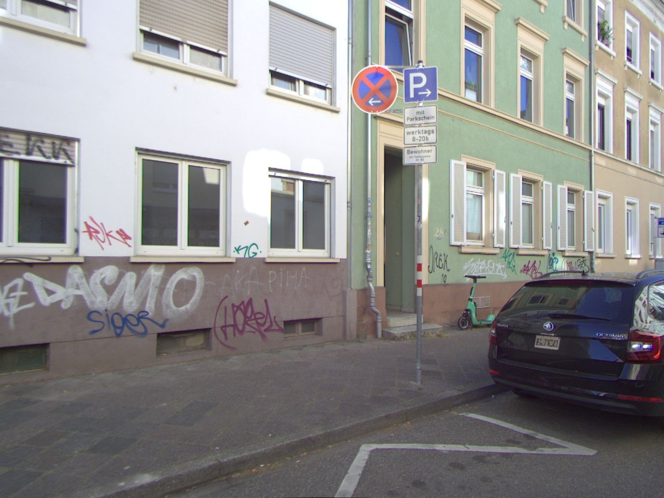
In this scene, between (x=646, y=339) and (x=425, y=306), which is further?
(x=425, y=306)

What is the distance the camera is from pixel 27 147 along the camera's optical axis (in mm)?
4813

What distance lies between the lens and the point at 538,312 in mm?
4043

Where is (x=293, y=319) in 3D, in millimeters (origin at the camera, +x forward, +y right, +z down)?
(7044, -670, 1176)

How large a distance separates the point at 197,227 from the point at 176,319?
4.84 meters

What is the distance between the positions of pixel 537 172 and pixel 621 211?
22.4ft

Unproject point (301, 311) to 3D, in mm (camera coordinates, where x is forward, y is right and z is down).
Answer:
(6946, -516, 1029)

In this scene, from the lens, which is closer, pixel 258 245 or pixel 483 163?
pixel 258 245

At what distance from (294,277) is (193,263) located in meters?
1.74

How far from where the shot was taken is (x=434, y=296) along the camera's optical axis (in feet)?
29.3

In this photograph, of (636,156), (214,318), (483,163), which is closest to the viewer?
(214,318)

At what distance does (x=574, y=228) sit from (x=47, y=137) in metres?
14.0

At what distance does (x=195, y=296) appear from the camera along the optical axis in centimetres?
589

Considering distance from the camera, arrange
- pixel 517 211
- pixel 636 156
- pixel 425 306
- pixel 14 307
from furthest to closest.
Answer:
1. pixel 636 156
2. pixel 517 211
3. pixel 425 306
4. pixel 14 307

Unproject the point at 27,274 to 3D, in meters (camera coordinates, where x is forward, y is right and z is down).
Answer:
(4.74, -3.57, 0.28)

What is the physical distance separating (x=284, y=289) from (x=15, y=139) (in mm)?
4018

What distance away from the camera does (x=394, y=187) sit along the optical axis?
9561mm

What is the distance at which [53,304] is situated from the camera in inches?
191

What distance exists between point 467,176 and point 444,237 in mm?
1975

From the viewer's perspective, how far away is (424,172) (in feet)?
29.1

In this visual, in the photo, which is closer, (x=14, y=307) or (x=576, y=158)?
(x=14, y=307)

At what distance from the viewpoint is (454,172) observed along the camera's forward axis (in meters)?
9.41

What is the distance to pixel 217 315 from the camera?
603 cm
